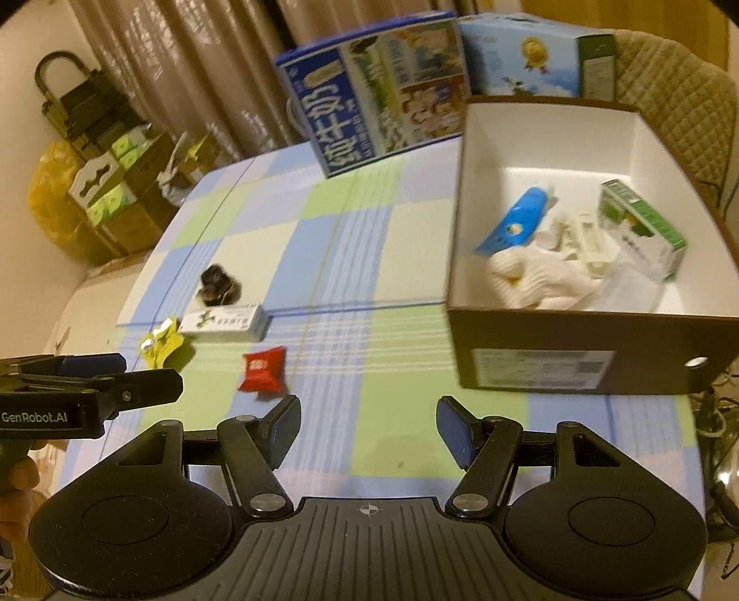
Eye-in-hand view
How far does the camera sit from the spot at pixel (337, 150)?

0.514 m.

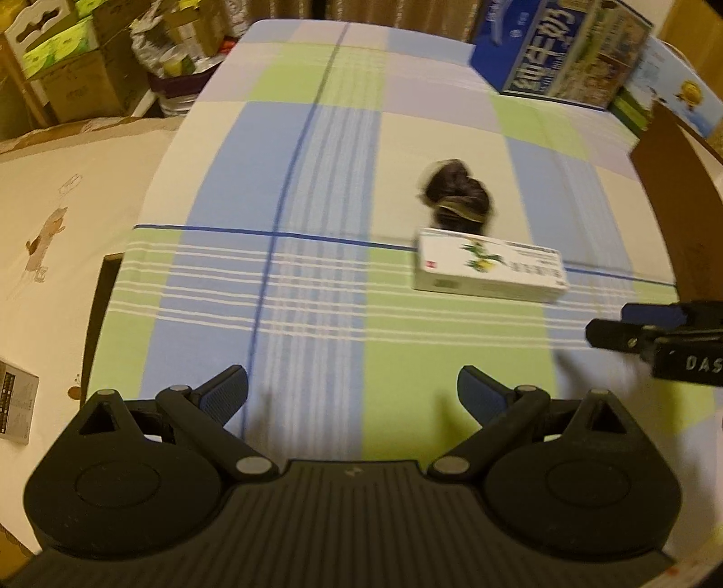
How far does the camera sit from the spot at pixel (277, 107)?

0.315 m.

